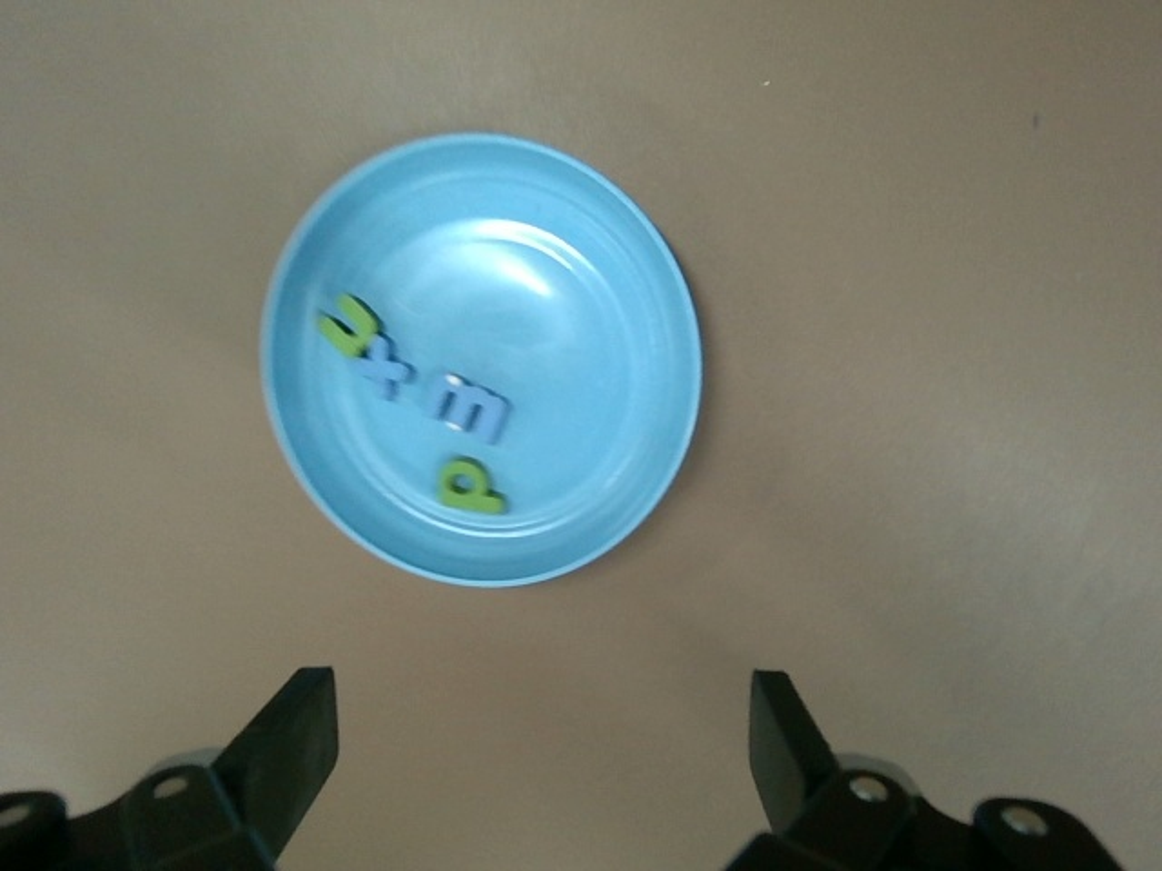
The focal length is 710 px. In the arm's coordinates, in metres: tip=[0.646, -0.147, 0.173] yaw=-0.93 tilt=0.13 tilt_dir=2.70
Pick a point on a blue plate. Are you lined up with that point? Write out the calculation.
Blue plate: pixel (482, 354)
Where the gripper would land: (603, 529)
Gap right in the image ~ -0.059 m
Gap up in the image ~ 0.079 m
Image right, in the arm's axes = (cos(yaw), sin(yaw)) = (cos(-0.93), sin(-0.93)) = (0.598, -0.802)
Image up, in the arm's axes = (-sin(yaw), cos(yaw)) = (0.802, 0.598)
Move = gap right * image right + gap up * image up = -0.059 * (0.598, -0.802) + 0.079 * (0.802, 0.598) = (0.028, 0.095) m
Target = tip + move = (0.646, -0.147) + (0.028, 0.095) = (0.674, -0.052) m
Distance to move = sqrt(0.028**2 + 0.095**2) = 0.099 m
Lined up (within 0.02 m)? 0.099 >= 0.02, so no
